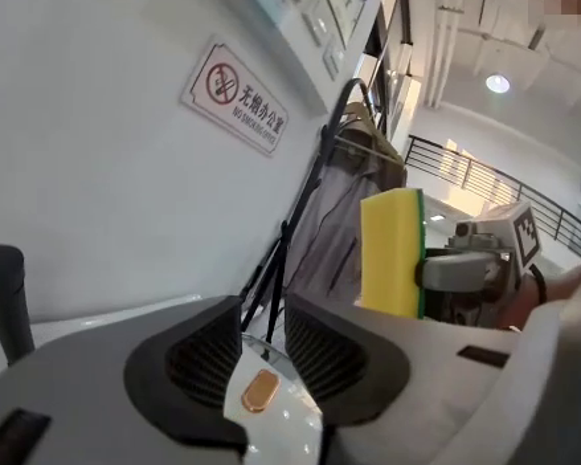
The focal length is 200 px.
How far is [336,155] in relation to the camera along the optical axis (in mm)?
716

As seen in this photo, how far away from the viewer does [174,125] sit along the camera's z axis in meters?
0.220

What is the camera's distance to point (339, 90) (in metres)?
0.473

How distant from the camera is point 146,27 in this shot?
0.115 metres

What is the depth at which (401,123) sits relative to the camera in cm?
328.9

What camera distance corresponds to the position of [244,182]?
1.294 ft

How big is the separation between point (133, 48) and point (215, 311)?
0.278 m

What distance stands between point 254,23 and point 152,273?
457mm

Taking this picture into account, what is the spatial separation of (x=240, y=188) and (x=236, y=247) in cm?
15.2

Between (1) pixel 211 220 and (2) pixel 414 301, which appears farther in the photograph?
(1) pixel 211 220

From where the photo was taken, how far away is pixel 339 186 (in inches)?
29.01

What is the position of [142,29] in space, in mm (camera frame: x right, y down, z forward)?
(-164, -223, 114)

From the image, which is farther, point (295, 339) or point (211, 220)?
point (211, 220)

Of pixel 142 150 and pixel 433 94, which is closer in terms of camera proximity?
pixel 142 150

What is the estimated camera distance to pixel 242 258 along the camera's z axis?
522 mm

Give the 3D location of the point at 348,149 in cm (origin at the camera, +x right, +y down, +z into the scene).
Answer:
(22.7, -30.6, 70.2)

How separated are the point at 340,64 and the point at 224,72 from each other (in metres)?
0.330
